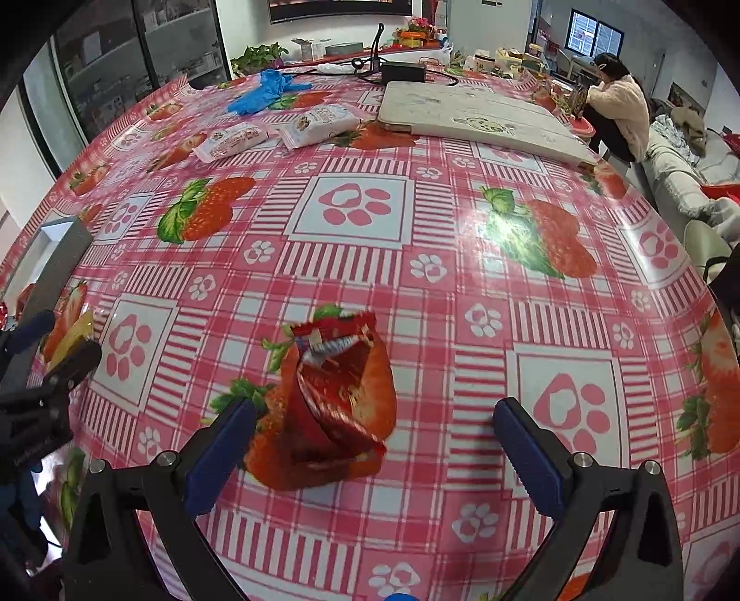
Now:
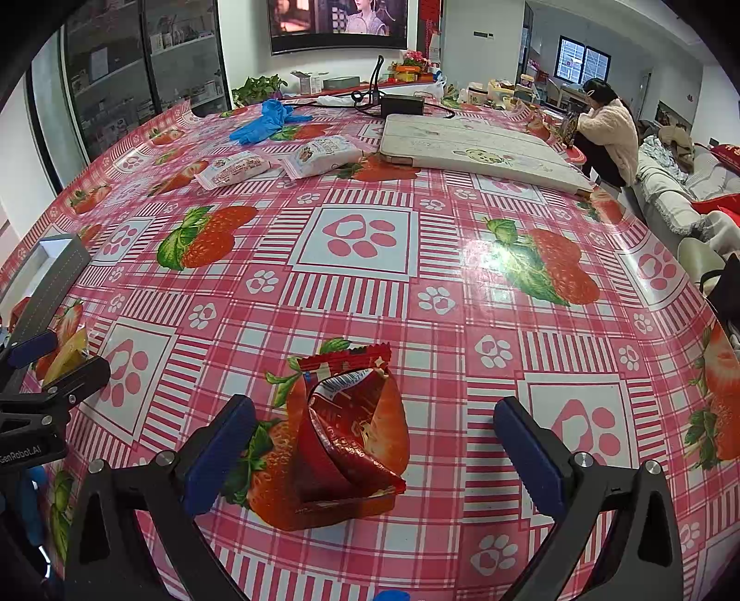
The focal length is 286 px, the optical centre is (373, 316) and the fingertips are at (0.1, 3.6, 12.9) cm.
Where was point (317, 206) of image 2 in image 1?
[313, 175]
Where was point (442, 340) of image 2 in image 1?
[433, 308]
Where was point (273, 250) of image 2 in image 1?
[269, 220]
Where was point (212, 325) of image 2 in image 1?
[211, 295]
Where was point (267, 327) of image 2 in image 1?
[263, 295]
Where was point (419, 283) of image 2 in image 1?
[412, 251]
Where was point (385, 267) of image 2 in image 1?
[378, 235]
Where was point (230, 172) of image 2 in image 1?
[227, 144]
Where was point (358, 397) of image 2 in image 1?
[346, 363]
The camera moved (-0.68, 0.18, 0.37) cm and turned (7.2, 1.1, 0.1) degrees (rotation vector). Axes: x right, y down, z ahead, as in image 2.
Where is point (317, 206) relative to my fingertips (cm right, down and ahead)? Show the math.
Same point in image 1: (313, 175)
Lens distortion: too large to triangulate
Depth by eye ≈ 20.3 cm
Right of the camera ≈ -4.3 cm
Down from the camera ≈ -8.4 cm
From the fingertips = (right, down, depth) - fingertips = (-4.3, -8.4, 20.3) - (0.1, 3.6, 12.9) = (-4.4, -12.0, 7.4) cm
Would closing now pinch that exact spot? no
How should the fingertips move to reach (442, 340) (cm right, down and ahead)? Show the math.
Same point in image 1: (433, 308)
Lens distortion: too large to triangulate
Depth by eye ≈ 13.4 cm
Right of the camera = (x - centre x) * depth / focal length = (442 - 373) * 13.4 / 286 = 3.2 cm
Down from the camera = (y - centre y) * depth / focal length = (340 - 316) * 13.4 / 286 = 1.1 cm
From the fingertips = (right, down, depth) - fingertips = (3.2, 1.1, 13.4) - (0.1, 3.6, 12.9) = (3.1, -2.5, 0.5) cm
Would closing now pinch that exact spot? no
